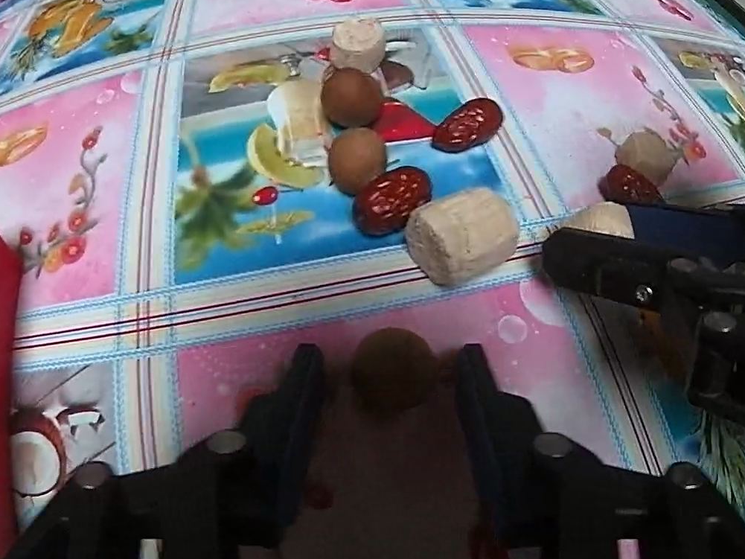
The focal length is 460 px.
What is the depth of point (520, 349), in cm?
13.0
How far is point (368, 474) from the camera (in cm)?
10.8
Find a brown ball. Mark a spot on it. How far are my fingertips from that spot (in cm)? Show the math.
Where the fingertips would meet: at (385, 364), depth ≈ 13.1 cm
Brown ball: at (356, 151), depth ≈ 14.4 cm
Ahead = object depth - fingertip depth = 14.4 - 13.1 = 1.3 cm
Right of the fingertips ≈ -0.9 cm
Down from the fingertips ≈ -6.5 cm
Total distance = sqrt(ahead^2 + right^2 + down^2) = sqrt(1.3^2 + (-0.9)^2 + (-6.5)^2) = 6.7 cm
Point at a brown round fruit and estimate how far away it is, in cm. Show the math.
Pixel: (393, 366)
Edges: (376, 330), (409, 409)
Span in pixels = sqrt((409 - 376)^2 + (409 - 330)^2) = 86 px
True span ≈ 2.2 cm
Distance = focal length * true span / span in pixels = 460 * 2.2 / 86 = 11.8 cm
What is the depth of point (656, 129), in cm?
19.4
